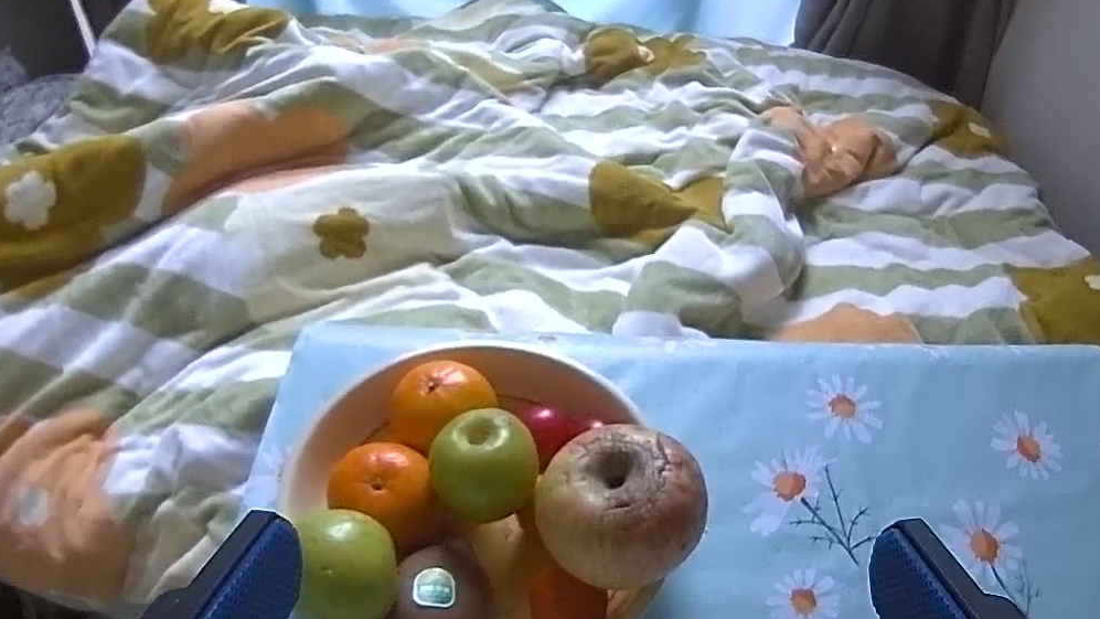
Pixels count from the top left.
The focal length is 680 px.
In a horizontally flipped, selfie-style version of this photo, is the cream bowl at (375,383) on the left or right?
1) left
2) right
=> 2)
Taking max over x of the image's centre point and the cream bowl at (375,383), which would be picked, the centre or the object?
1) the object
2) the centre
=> 2)
